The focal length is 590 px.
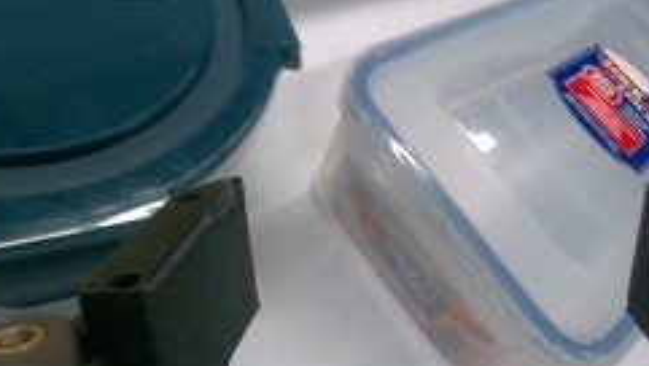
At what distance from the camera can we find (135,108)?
6.28 inches

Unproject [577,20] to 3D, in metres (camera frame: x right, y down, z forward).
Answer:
(0.106, -0.068, 0.238)

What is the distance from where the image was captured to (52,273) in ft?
0.470

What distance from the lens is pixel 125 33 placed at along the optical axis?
171 millimetres

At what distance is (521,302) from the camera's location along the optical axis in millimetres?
160

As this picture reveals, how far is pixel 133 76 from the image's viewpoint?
0.540 ft

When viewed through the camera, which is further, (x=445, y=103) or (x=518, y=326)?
(x=445, y=103)

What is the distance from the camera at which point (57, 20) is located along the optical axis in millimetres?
167

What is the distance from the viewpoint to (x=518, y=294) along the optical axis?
16.1cm

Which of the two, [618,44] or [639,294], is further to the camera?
[618,44]

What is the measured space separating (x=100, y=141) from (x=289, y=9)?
16.2cm

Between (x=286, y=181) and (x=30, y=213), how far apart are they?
0.114 meters

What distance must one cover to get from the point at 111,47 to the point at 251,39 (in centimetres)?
3.9

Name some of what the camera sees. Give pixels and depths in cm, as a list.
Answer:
- box (545, 154): 19.0 cm
- teal container (22, 74): 15.6 cm

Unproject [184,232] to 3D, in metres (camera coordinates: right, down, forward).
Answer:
(-0.020, 0.008, 0.090)

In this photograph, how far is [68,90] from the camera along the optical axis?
15.7 centimetres

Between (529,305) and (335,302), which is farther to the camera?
(335,302)

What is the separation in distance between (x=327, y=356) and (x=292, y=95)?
0.117m
